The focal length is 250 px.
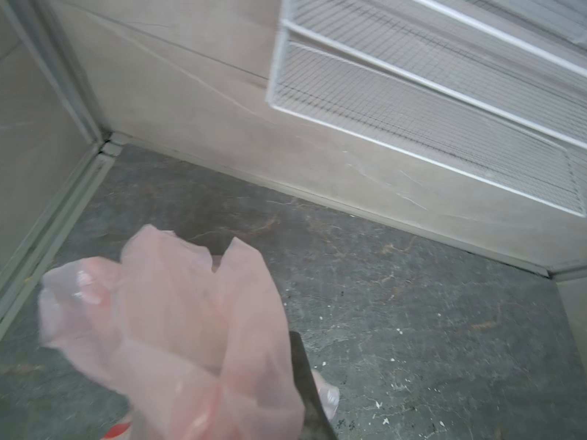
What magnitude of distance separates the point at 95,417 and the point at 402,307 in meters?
0.540

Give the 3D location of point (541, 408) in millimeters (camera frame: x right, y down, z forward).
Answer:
(499, 355, 528)

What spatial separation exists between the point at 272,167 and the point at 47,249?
418 millimetres

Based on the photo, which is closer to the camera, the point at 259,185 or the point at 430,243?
the point at 259,185

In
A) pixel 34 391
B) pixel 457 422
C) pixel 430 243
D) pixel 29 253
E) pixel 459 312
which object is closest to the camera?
pixel 34 391

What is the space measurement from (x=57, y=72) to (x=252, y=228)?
0.403 m

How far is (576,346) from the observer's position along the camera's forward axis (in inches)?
24.10

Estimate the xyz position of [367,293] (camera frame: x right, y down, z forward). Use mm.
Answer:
(152, 141, 518)

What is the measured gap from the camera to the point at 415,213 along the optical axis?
1.920ft

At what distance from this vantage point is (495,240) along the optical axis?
63.3 cm

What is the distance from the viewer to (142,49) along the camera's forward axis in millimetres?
352

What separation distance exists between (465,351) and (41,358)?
0.739 metres

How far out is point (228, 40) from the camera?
32.4cm

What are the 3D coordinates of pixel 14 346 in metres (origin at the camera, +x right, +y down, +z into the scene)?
(-0.396, 0.168, 0.342)

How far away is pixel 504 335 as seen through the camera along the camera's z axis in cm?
57.0

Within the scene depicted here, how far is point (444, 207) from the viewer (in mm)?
553

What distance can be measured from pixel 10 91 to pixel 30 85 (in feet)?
0.101

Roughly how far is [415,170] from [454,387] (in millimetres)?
397

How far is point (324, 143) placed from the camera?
0.451m

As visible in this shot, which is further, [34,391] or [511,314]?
[511,314]

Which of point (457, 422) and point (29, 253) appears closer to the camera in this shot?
point (29, 253)

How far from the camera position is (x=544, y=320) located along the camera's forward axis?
617mm

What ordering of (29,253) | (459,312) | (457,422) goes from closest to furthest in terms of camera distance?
1. (29,253)
2. (457,422)
3. (459,312)
